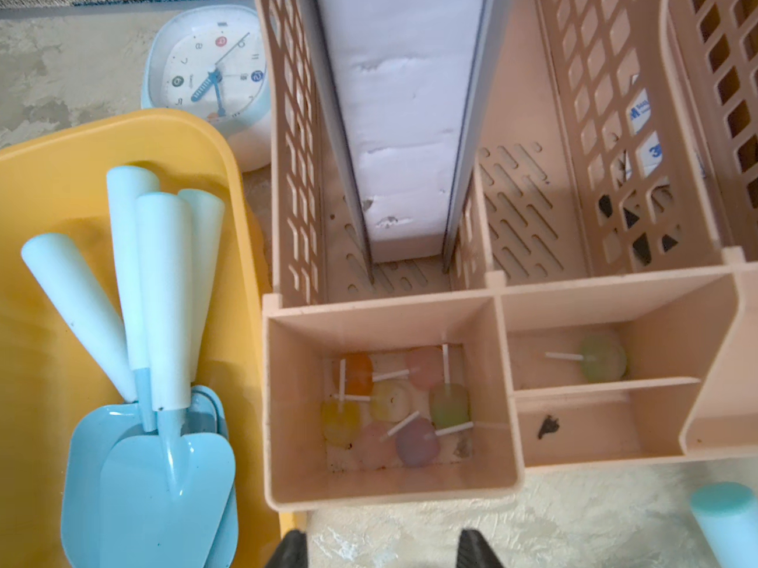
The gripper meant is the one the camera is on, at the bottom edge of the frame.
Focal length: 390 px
How do I get my jaws over to the small white clock at [216, 73]? Need all three directions.
10.5 centimeters to the left, 11.7 centimeters up and 22.6 centimeters forward, gripper frame.
